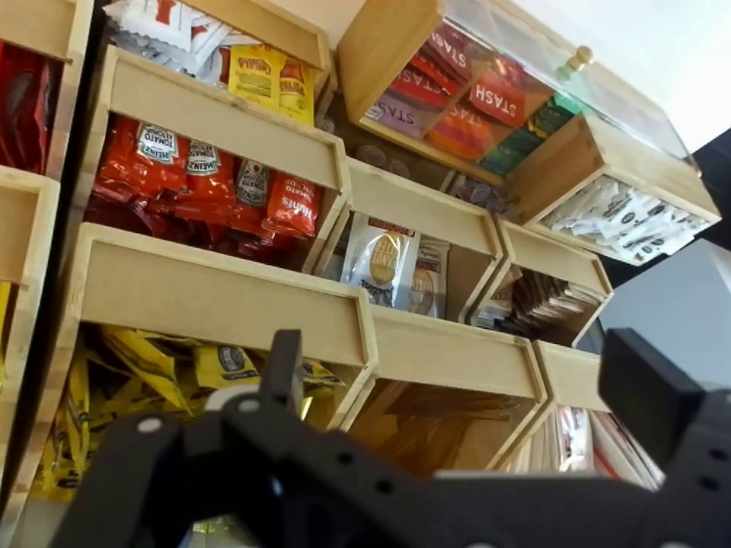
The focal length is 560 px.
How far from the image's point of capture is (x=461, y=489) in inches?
3.63

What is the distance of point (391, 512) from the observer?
0.08 m

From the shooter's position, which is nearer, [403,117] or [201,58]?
[201,58]

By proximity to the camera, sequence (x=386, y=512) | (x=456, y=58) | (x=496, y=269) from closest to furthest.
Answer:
1. (x=386, y=512)
2. (x=456, y=58)
3. (x=496, y=269)

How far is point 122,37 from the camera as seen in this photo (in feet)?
1.16

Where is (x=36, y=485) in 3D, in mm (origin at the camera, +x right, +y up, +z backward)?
(-165, -106, -275)

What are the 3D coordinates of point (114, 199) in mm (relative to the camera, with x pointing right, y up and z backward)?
(-152, 45, -335)

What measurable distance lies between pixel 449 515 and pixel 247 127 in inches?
12.66

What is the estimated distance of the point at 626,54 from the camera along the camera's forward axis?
0.54 m

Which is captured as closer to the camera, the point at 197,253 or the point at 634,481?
the point at 197,253

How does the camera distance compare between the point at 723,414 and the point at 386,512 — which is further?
the point at 723,414

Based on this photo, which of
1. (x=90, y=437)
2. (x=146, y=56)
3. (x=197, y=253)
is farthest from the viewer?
(x=146, y=56)

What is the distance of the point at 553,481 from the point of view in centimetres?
9.6

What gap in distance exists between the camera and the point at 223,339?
0.27 metres

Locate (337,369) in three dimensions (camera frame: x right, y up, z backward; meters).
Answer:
(-0.016, -0.055, -0.323)

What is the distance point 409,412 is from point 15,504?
0.858ft

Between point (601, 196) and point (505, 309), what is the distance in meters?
0.16

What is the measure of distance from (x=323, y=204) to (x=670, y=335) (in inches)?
87.07

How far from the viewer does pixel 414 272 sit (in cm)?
49.6

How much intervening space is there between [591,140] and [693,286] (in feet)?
6.78

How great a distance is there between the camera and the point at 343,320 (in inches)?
12.78

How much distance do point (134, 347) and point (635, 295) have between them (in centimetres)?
246.2

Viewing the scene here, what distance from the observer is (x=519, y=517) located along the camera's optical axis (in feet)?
0.28
